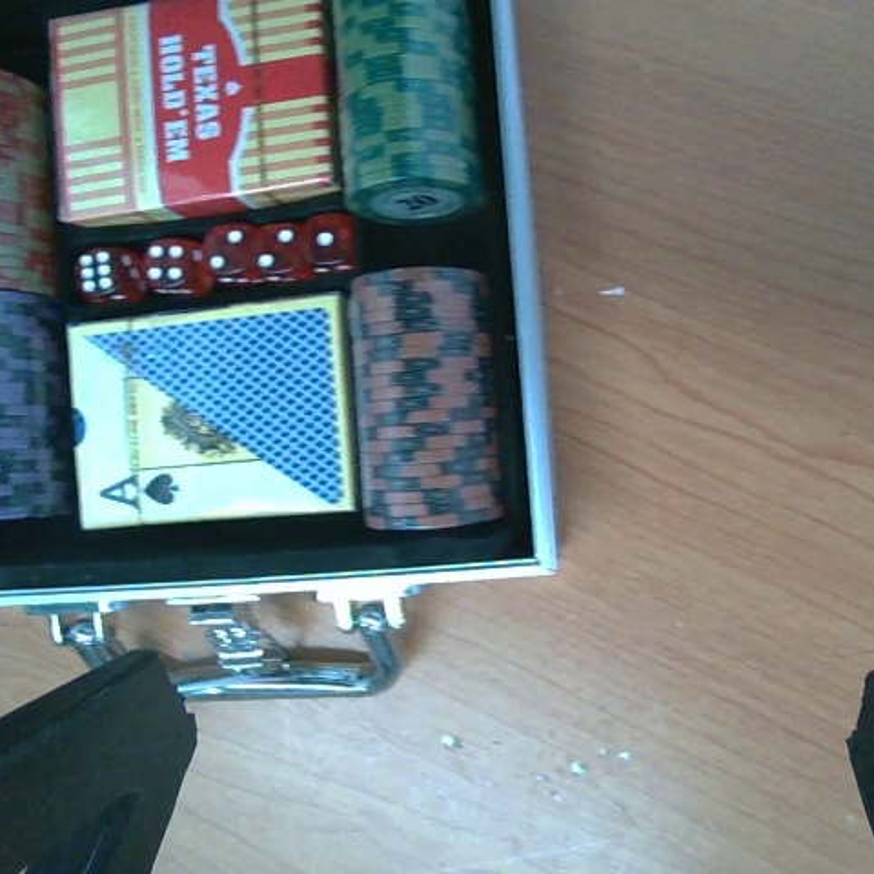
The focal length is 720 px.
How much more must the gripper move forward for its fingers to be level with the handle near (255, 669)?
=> 101mm
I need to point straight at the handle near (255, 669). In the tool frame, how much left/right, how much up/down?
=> 85mm left and 95mm down
